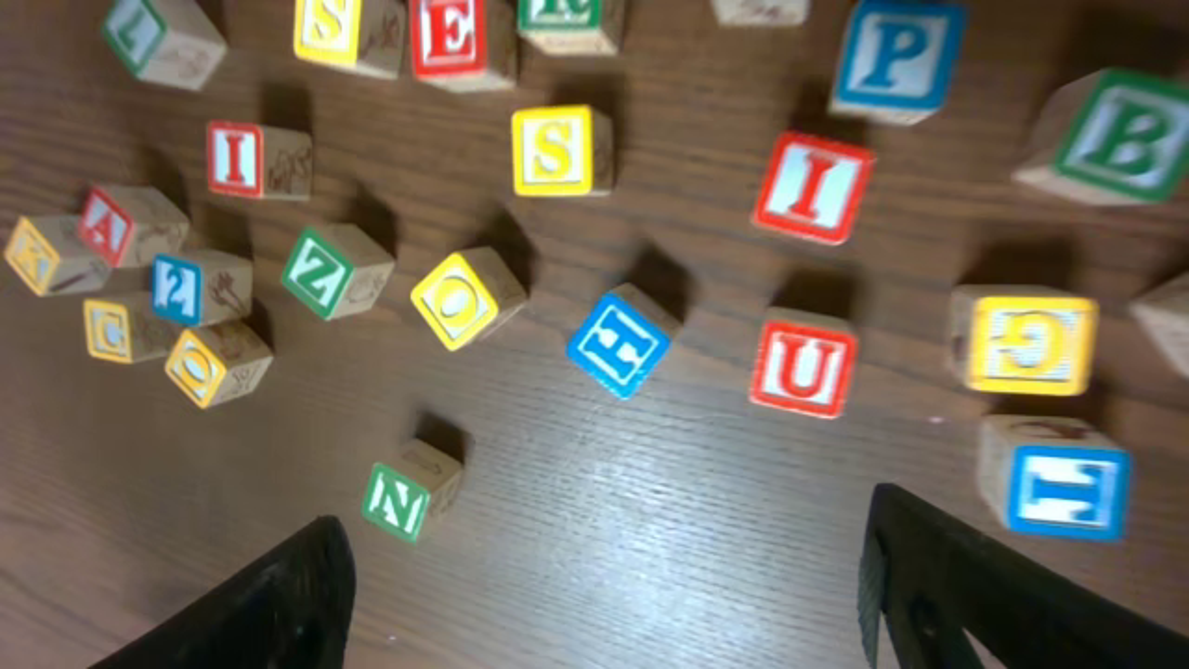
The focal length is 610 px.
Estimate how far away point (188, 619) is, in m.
0.07
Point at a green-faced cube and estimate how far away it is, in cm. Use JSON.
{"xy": [340, 266], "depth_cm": 25.1}
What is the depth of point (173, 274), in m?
0.28
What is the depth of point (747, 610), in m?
0.26
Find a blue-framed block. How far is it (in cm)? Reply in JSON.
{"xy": [617, 350], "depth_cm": 22.2}
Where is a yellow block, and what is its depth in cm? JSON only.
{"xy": [1033, 331], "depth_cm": 18.2}
